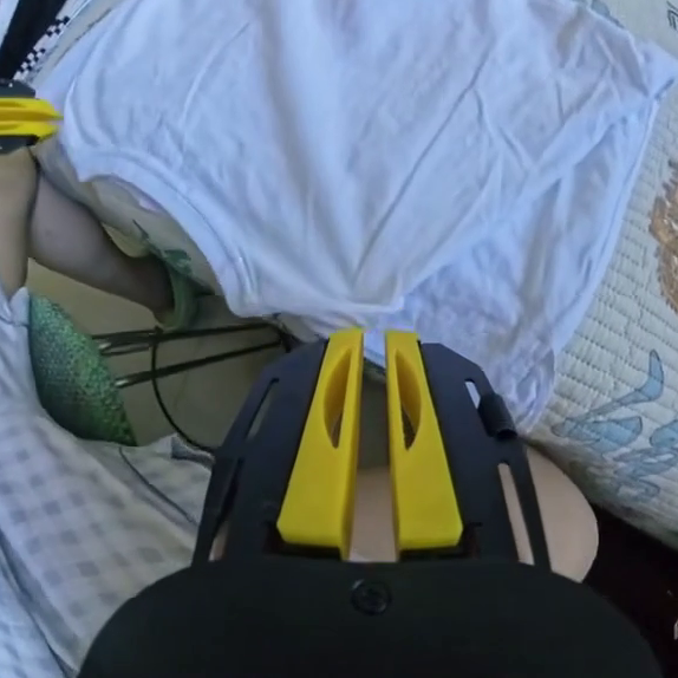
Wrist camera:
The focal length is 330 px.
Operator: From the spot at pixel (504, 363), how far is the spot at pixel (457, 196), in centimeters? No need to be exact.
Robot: 11 cm.
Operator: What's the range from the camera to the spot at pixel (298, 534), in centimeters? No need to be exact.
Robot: 6 cm.
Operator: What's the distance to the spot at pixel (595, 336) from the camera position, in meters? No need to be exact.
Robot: 0.19 m.
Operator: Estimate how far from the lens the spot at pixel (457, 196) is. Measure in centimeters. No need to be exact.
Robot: 20 cm.
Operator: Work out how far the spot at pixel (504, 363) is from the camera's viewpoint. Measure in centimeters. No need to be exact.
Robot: 20 cm.
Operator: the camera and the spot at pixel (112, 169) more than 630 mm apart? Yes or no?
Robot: No.
